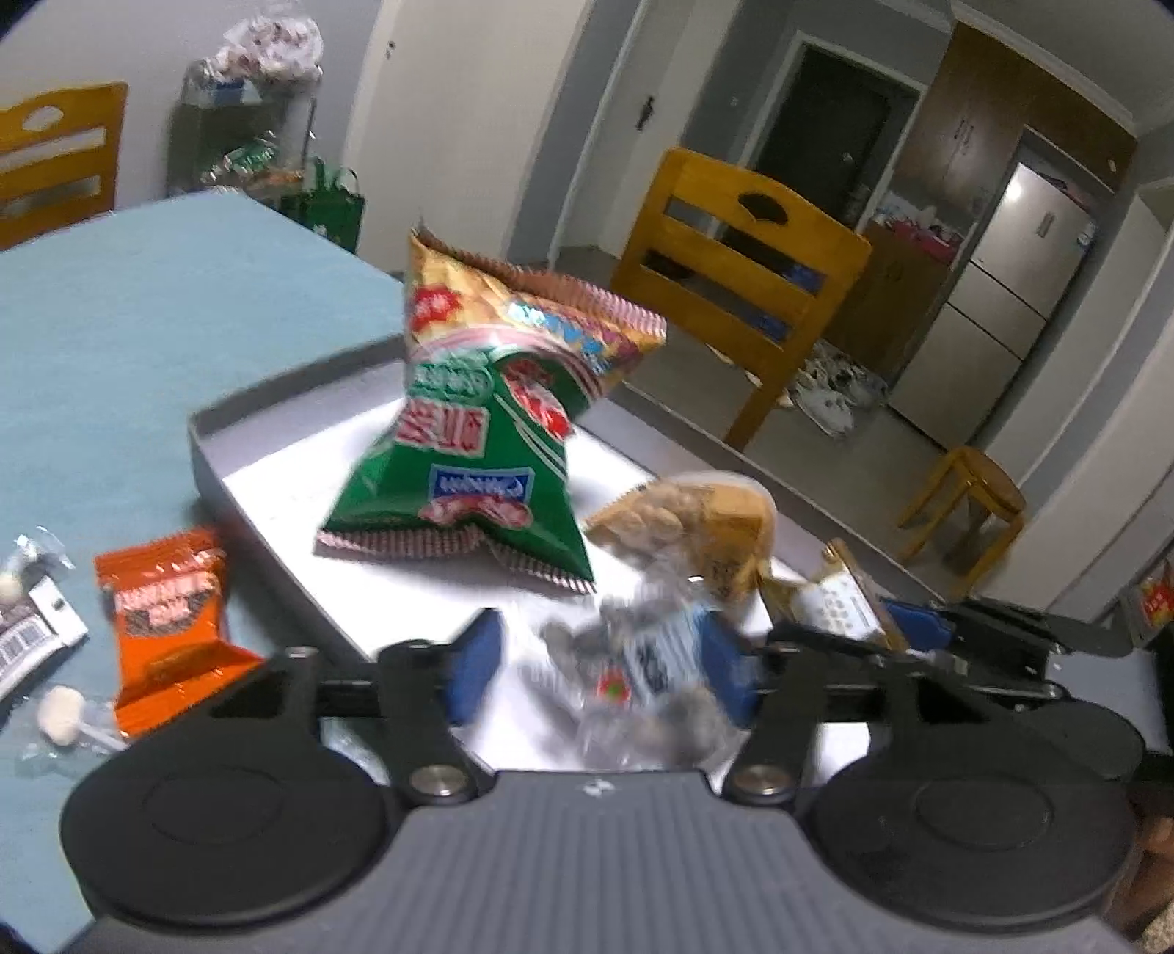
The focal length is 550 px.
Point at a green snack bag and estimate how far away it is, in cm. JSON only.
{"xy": [511, 352], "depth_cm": 18.8}
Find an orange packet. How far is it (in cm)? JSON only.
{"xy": [177, 657], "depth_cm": 12.8}
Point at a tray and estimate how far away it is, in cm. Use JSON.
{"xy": [275, 452], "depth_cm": 22.6}
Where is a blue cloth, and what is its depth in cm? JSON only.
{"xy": [148, 329], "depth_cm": 27.1}
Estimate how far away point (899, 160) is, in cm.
307.9
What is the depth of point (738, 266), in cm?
101.2
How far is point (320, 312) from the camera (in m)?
0.35
